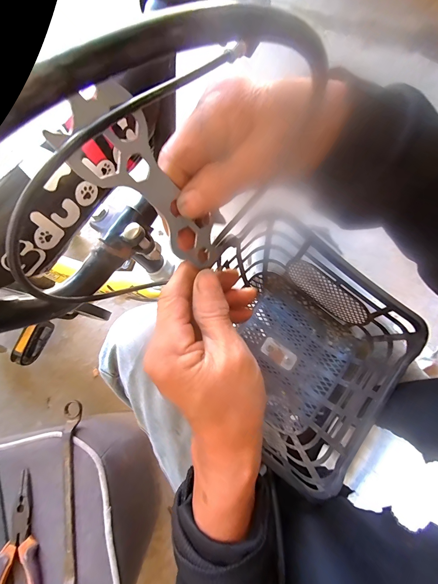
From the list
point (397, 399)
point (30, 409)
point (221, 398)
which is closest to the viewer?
point (221, 398)

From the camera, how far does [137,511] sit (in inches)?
17.51

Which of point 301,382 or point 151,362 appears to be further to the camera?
point 301,382

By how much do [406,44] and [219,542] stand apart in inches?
83.03

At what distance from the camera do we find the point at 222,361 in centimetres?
15.8

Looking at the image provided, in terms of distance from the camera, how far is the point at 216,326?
0.165 meters

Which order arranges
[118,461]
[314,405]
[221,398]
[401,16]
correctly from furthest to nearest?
[401,16] > [118,461] > [314,405] > [221,398]

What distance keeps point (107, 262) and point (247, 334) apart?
217 millimetres

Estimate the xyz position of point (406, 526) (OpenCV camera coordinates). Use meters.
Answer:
(0.116, 0.145, 0.166)

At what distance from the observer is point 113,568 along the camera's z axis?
0.366 metres

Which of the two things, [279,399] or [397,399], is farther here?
[279,399]

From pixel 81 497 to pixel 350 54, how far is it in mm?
1857

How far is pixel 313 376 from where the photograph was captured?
35.0 cm

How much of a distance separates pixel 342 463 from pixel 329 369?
0.407 ft

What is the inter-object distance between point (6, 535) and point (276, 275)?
0.520 meters

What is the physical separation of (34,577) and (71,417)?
0.633 feet

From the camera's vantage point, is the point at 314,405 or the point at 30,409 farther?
the point at 30,409

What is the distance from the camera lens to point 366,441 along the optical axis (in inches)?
10.20

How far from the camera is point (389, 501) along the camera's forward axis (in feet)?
0.654

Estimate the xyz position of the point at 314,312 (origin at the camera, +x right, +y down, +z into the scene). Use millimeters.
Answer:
(130, 27, 364)

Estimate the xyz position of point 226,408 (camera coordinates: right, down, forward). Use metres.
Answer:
(0.004, 0.069, 0.158)

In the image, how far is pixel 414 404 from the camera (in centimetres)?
24.2

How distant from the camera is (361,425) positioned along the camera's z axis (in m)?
0.253
